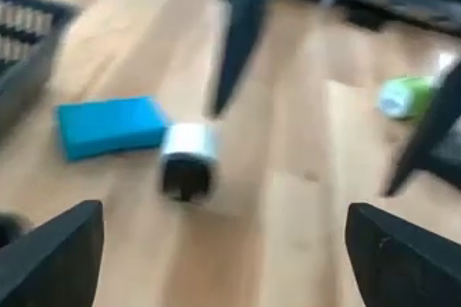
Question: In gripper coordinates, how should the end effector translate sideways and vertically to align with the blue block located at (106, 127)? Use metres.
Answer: Left by 0.059 metres, down by 0.022 metres.

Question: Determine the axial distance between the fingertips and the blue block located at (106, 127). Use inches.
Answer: Approx. 6.3 inches.

